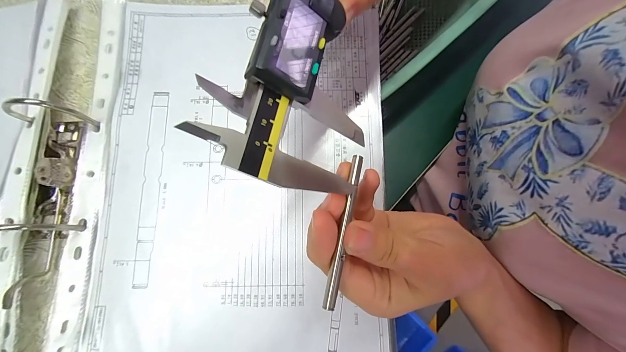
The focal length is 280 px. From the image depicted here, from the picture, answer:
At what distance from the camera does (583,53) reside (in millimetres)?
167

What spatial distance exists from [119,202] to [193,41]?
14.5 centimetres

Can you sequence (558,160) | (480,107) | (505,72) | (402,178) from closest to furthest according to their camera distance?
(558,160) < (505,72) < (480,107) < (402,178)

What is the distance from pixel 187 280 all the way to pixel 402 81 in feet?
0.784

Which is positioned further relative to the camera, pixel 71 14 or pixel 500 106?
pixel 71 14

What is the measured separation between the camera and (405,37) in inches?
13.03

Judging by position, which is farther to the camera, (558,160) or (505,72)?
(505,72)

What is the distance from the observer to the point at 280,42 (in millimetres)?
116

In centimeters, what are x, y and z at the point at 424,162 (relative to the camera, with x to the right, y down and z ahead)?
(12.8, -1.6, 31.7)

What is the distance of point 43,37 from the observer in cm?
22.6

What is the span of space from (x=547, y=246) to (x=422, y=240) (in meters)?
0.110

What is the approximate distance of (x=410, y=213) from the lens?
0.203 meters

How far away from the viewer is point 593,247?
0.553 ft

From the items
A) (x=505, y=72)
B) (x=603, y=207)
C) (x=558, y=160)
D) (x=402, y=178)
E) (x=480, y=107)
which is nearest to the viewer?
(x=603, y=207)

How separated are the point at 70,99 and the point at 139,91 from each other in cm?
6.2

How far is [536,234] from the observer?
19.8 centimetres

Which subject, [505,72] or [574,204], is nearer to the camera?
[574,204]

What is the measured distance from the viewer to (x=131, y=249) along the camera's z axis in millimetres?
203

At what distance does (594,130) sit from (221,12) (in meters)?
0.286

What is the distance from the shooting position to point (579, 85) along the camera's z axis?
17.4cm

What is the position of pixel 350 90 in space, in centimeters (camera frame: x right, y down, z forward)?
(3.2, -7.2, 23.2)

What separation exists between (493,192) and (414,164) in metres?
0.100

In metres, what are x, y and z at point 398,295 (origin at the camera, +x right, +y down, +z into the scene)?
(0.049, 0.068, 0.157)
